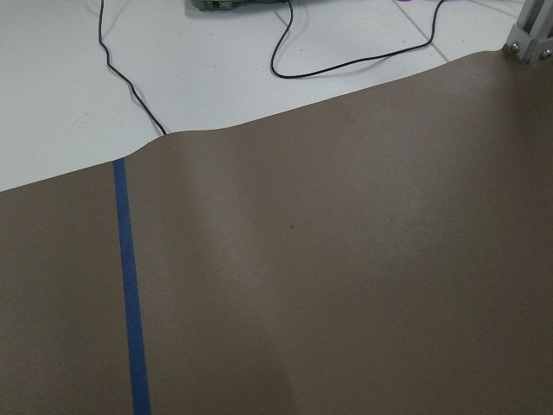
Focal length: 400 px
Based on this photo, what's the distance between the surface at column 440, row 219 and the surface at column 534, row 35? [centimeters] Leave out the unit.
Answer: 18.9
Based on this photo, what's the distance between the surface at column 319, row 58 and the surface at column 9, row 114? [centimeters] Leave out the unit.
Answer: 43.9
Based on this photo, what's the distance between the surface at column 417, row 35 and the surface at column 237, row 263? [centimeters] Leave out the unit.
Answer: 46.5
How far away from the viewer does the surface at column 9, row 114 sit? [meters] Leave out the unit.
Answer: 0.557
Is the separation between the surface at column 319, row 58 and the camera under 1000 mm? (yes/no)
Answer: yes
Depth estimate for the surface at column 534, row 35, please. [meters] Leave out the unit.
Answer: 0.334
